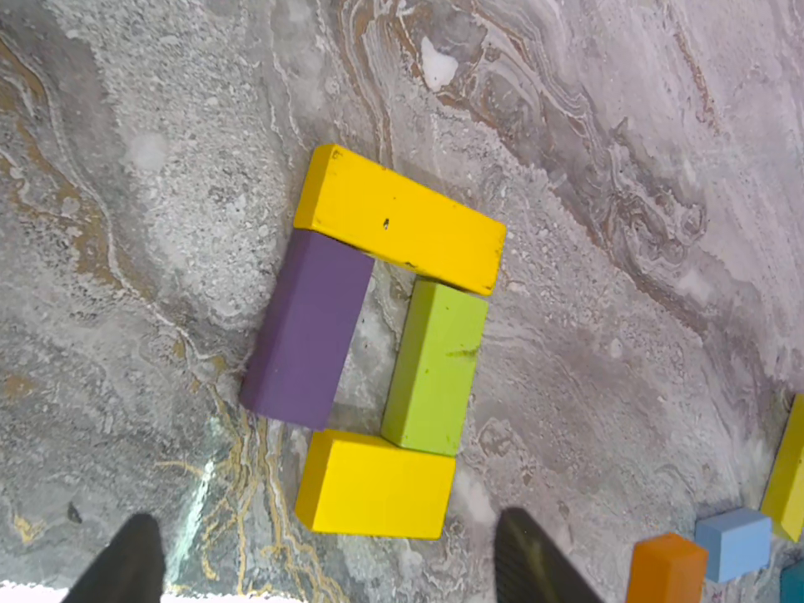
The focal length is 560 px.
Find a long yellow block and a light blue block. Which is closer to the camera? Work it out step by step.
Long yellow block: pixel (361, 205), depth ≈ 20.1 cm
Light blue block: pixel (732, 534), depth ≈ 33.2 cm
Depths: 20.1 < 33.2
Closer: long yellow block
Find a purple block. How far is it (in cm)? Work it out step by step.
Location: (311, 319)
Endpoints: (265, 316), (351, 342)
Size in the image = √((351 − 265)² + (342 − 316)²) = 90 px
Physical size ≈ 3.2 cm
Depth = focal length × physical size ÷ size in the image = 560 × 3.2 ÷ 90 = 19.9 cm
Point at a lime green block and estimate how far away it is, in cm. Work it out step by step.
Location: (433, 375)
Endpoints: (397, 359), (472, 376)
Size in the image = √((472 − 397)² + (376 − 359)²) = 77 px
Physical size ≈ 3.2 cm
Depth = focal length × physical size ÷ size in the image = 560 × 3.2 ÷ 77 = 23.3 cm
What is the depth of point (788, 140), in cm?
39.6
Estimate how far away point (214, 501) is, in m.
0.191
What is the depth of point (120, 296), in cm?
17.5
